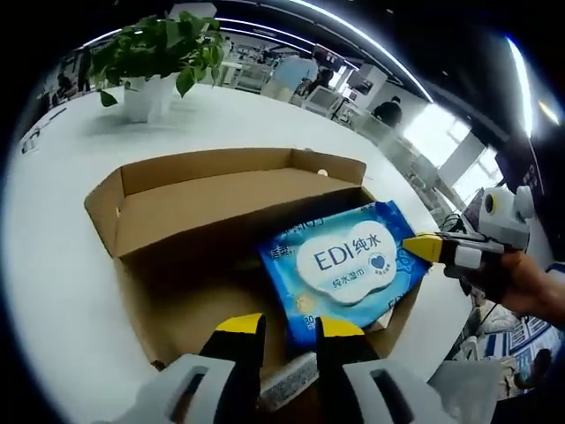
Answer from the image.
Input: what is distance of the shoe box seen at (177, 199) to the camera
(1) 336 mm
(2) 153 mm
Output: 2
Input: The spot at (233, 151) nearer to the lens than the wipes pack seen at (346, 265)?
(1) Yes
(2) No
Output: 2
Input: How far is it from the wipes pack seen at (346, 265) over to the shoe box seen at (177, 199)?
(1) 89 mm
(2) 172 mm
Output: 2
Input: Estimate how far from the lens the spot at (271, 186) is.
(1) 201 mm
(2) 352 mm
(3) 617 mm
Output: 1
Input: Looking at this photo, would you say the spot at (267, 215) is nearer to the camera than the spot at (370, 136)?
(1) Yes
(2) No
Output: 1
